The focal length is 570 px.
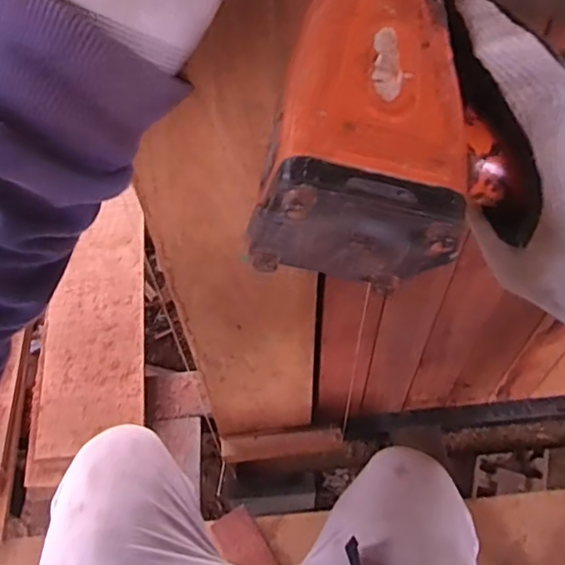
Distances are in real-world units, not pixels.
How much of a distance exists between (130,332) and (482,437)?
0.687 meters

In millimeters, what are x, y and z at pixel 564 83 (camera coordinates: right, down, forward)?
(84, -59, 171)

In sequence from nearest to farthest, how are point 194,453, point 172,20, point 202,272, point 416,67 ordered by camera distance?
point 416,67
point 172,20
point 202,272
point 194,453

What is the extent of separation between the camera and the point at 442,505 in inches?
26.68

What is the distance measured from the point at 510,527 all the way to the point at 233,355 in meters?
0.570

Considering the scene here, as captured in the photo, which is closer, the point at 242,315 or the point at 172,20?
the point at 172,20

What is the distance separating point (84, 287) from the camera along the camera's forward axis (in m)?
1.141

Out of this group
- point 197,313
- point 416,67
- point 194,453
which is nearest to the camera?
point 416,67

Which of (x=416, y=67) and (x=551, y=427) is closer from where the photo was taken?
(x=416, y=67)

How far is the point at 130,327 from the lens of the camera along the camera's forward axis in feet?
3.551

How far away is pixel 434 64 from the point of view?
0.571ft

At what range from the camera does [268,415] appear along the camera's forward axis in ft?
2.636

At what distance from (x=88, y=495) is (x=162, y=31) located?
0.560m

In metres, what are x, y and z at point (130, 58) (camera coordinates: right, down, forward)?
(-0.052, -0.077, 0.193)

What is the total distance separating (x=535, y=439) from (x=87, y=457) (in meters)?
0.816

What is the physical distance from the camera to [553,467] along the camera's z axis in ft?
5.351

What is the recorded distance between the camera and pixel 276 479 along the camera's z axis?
1.460m

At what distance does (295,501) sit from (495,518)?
647mm

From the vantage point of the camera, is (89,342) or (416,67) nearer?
(416,67)

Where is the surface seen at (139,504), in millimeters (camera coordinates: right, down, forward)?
(-155, 240, 621)

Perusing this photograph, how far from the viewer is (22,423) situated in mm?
1007

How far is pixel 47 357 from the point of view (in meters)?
1.055

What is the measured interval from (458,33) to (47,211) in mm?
163
